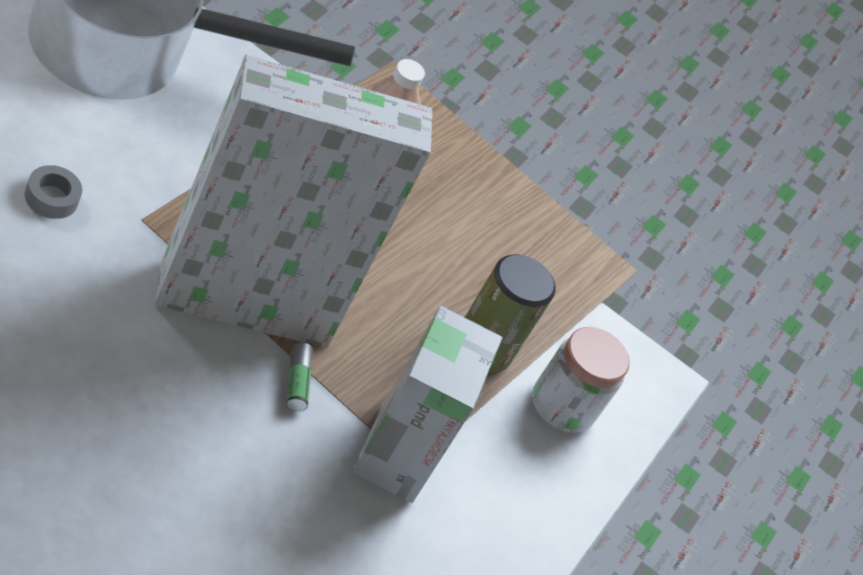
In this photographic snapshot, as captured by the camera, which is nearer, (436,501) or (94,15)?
(436,501)

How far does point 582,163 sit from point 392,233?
154.0cm

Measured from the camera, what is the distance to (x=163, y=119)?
209.0 centimetres

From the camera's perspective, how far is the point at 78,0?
2.152m

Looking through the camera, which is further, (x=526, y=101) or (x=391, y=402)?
(x=526, y=101)

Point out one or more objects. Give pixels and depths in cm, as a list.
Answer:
- can (512,304): 194.1 cm

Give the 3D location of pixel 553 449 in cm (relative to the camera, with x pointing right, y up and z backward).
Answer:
(12.3, -16.4, -199.7)

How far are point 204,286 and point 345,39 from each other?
5.707 feet

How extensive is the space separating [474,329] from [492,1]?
2058 millimetres

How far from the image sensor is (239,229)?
184.1cm

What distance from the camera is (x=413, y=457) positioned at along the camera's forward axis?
184.3 cm

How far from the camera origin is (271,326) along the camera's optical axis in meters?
1.947

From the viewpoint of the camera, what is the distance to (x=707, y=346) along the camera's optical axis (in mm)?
3420

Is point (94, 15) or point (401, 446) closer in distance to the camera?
point (401, 446)

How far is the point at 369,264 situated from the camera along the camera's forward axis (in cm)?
187.4

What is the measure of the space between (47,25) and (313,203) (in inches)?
16.50

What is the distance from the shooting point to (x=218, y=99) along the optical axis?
2.140 meters

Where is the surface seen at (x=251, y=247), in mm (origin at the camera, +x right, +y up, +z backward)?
(-170, 38, -1860)
